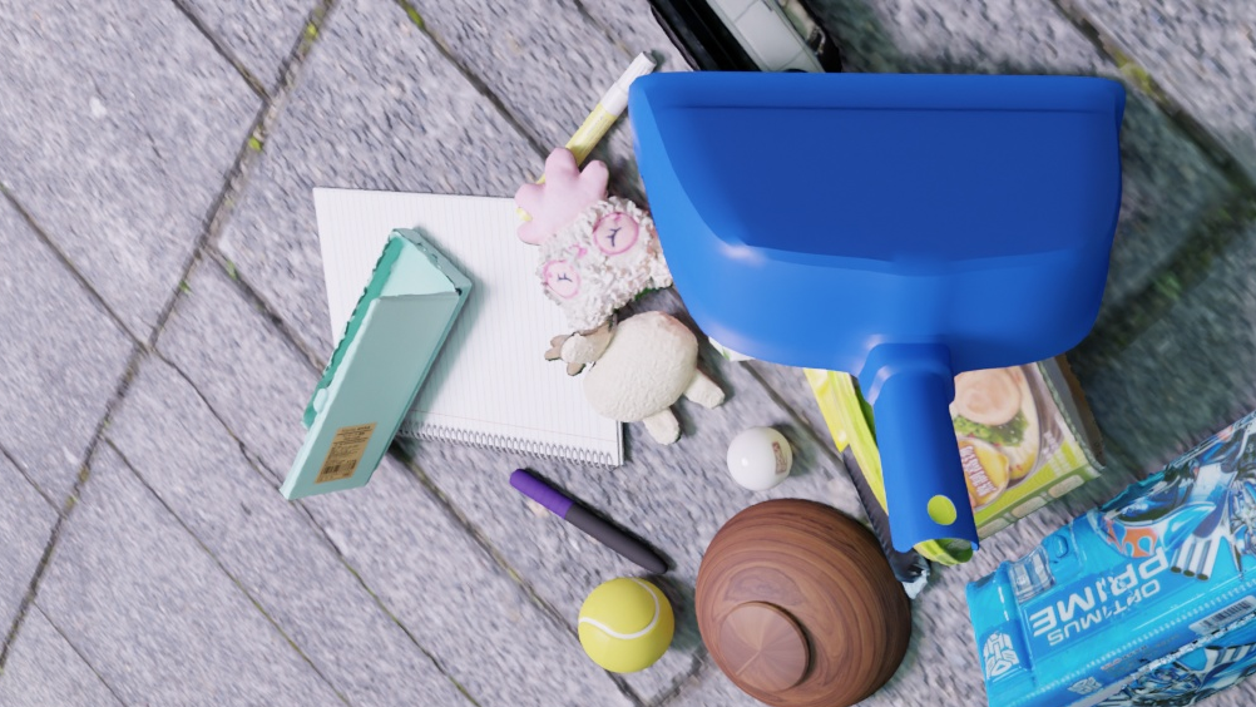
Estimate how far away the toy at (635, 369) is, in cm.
71.9
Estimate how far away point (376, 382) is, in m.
0.745
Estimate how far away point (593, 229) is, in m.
0.681
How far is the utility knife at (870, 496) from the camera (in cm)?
69.1
